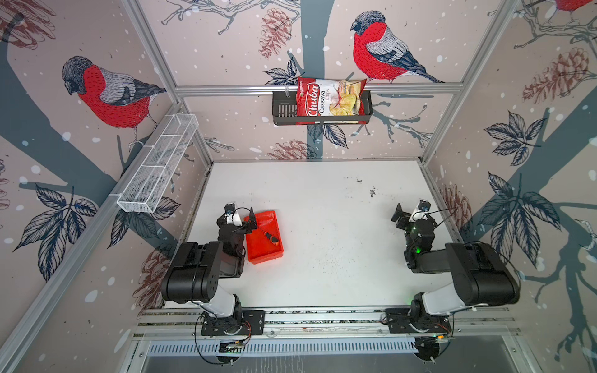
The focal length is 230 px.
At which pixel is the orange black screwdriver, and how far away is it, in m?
(274, 240), 0.905 m
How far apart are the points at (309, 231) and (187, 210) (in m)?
0.603
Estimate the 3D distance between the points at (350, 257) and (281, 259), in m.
0.271
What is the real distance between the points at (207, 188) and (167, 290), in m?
0.736
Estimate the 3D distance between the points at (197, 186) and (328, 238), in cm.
73.3
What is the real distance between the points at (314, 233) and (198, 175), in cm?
68.9
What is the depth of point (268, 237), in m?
0.930
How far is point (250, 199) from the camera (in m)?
1.081
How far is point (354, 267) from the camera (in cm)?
87.2
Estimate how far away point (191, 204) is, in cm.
111.2
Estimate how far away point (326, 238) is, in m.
0.942
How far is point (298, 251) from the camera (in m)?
0.912
